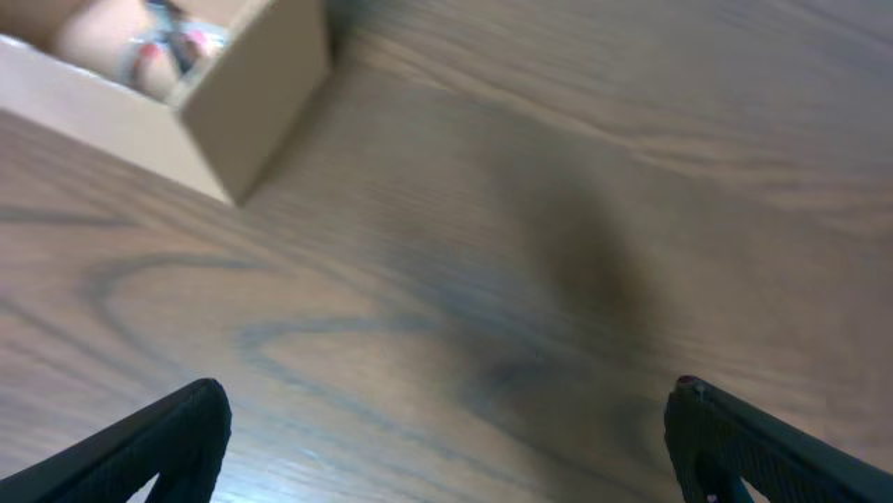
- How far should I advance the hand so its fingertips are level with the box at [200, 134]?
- 16.4 cm
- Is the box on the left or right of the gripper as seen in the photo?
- left
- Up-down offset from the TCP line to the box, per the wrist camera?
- 2.8 cm up
